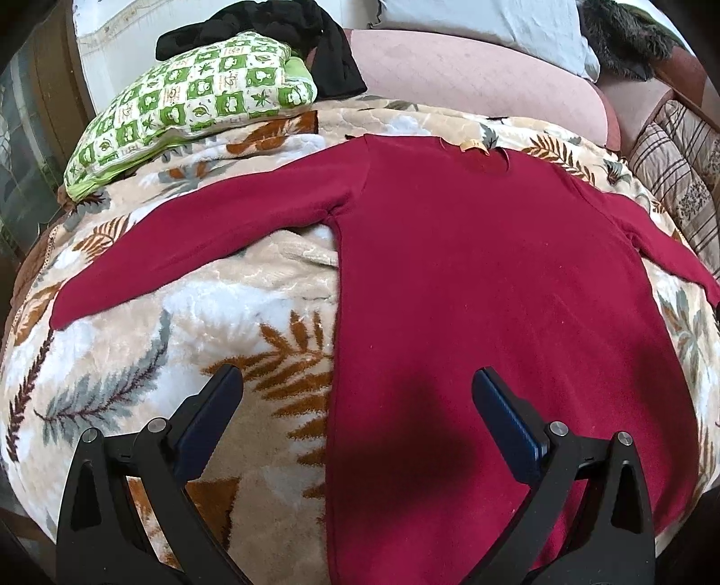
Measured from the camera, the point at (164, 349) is 0.18 m away.
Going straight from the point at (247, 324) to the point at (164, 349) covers 0.08 m.
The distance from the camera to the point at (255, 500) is 0.12 m.
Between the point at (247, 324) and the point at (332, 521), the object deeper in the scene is the point at (247, 324).
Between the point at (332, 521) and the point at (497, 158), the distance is 0.45 m.
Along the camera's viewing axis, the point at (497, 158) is 0.34 m out.
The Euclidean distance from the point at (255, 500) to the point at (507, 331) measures 0.19 m.
